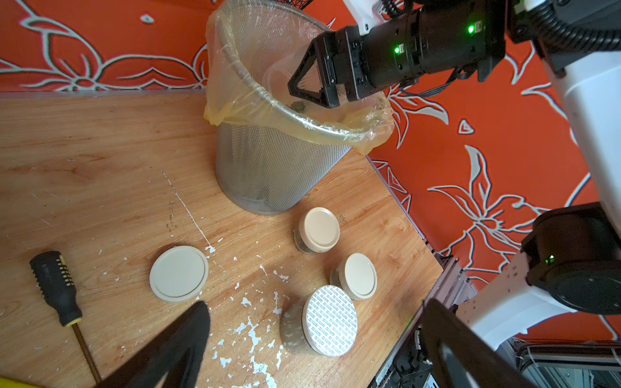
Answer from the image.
distance from fingertips to the screwdriver - 374 mm
